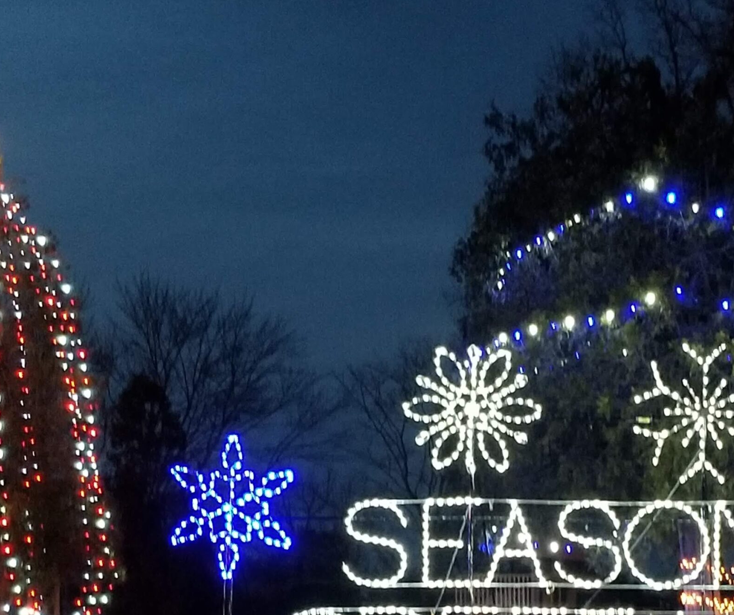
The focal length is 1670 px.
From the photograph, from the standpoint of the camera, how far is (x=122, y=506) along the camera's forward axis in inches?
1319

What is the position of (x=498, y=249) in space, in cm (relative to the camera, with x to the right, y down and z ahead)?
(201, -88, 2545)

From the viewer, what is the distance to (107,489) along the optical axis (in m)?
28.8

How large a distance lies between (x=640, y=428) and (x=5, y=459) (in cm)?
916

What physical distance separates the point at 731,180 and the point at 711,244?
7.32 feet

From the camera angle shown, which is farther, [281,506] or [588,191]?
[281,506]

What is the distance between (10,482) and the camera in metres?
24.1

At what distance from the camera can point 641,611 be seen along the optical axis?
57.3ft

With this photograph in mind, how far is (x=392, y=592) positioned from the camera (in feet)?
90.6

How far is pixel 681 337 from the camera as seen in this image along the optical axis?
70.5 ft

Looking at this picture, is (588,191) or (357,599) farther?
(357,599)

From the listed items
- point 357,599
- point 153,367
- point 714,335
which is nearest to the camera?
point 714,335

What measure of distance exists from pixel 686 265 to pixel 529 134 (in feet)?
17.7

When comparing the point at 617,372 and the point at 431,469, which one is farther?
the point at 431,469

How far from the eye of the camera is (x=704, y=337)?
21.2 meters

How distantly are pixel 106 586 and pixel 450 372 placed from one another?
6.07m

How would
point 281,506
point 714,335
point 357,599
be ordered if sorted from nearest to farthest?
point 714,335, point 357,599, point 281,506

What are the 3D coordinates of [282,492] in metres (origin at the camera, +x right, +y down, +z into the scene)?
(-0.89, 1.95, 17.64)

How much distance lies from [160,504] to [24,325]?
1041cm

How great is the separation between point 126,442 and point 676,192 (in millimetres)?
16411

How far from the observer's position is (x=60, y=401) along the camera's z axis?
2450 centimetres

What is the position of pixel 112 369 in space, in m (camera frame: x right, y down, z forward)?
(-6.23, 1.53, 41.19)

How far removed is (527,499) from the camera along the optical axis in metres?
22.2
